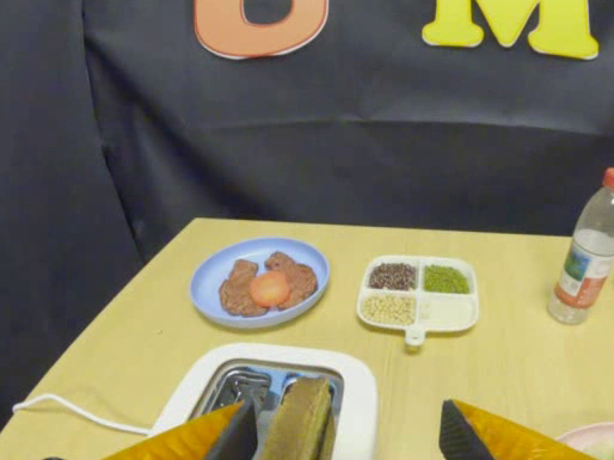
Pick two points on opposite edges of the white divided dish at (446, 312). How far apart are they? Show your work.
Actual size ≈ 16.0 cm
Opposite edges: (359, 298), (478, 303)
Size in pixels = √((478 - 359)² + (303 - 298)²) = 119 px
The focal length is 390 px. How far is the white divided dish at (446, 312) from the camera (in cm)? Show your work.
Depth = focal length × actual size / size in pixels = 390 × 16.0 / 119 = 52.4 cm
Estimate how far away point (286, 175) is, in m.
0.777
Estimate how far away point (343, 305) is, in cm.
51.3
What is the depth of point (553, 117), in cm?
67.2
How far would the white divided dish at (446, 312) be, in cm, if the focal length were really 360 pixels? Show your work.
Depth = focal length × actual size / size in pixels = 360 × 16.0 / 119 = 48.4 cm
